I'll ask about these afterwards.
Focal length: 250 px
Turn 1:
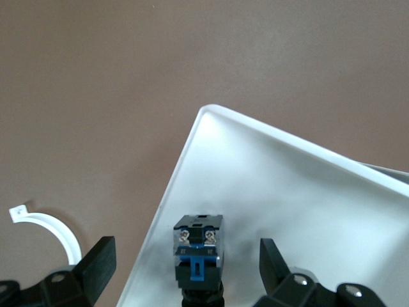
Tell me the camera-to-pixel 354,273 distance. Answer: 18 cm.
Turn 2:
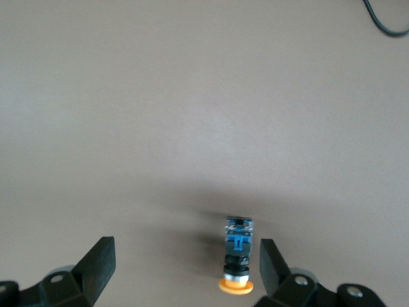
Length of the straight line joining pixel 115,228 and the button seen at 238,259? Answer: 16 cm.
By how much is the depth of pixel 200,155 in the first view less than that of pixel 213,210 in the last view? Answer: 13 cm.
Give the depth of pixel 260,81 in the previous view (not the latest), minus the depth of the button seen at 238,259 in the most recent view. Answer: 10 cm.
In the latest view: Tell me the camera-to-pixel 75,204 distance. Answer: 33 cm.
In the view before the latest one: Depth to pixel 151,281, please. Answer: 19 cm.
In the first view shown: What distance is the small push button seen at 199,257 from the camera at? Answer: 15 cm.
